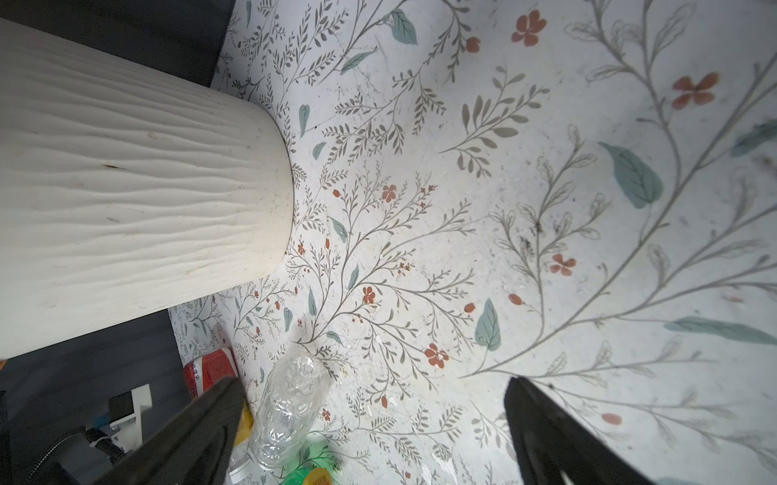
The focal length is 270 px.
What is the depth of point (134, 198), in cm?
19.8
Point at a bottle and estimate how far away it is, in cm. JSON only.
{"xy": [298, 379], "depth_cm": 28.1}
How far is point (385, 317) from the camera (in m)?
0.241
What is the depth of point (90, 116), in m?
0.181
